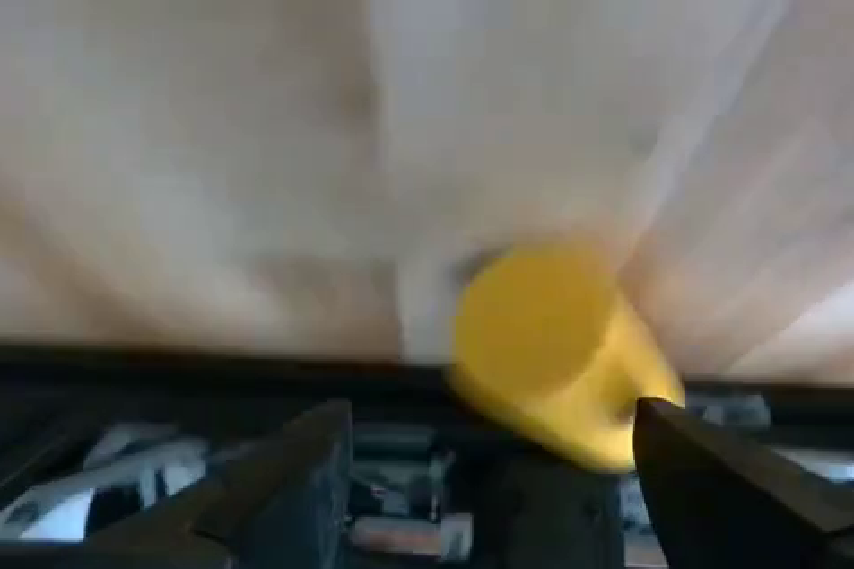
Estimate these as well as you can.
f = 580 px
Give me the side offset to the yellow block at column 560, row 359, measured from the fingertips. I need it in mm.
12 right
